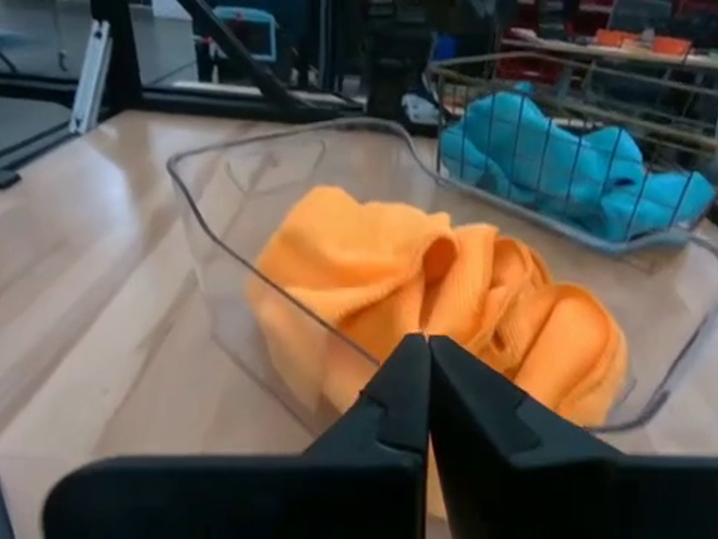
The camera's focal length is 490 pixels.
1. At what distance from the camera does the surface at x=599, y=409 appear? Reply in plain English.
Its depth is about 198 millimeters.
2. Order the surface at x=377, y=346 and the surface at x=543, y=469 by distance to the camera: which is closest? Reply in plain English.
The surface at x=543, y=469, I think.
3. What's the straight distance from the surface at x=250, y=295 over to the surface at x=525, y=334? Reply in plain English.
Approximately 143 millimeters.
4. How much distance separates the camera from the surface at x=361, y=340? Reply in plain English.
Somewhere near 204 millimeters.
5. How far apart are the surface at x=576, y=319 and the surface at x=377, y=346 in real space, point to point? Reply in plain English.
They're about 96 millimeters apart.
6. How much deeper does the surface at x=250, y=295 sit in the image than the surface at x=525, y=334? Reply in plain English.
Looks like 36 millimeters.
